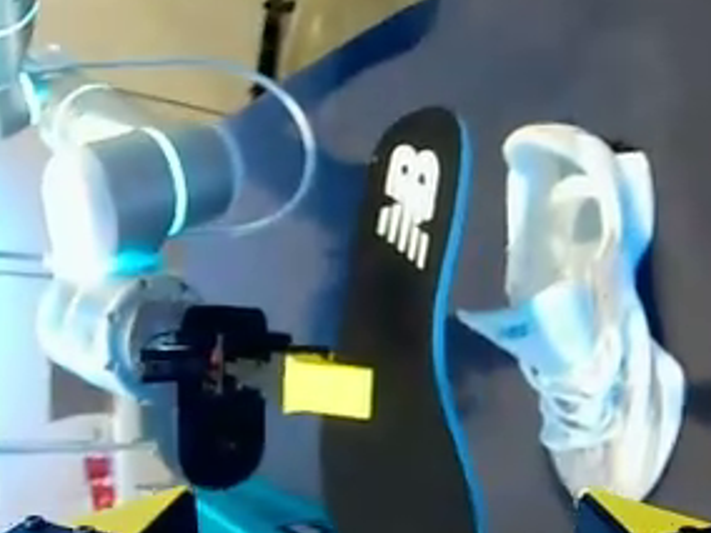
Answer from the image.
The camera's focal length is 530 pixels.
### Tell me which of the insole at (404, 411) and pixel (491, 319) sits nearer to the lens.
The insole at (404, 411)

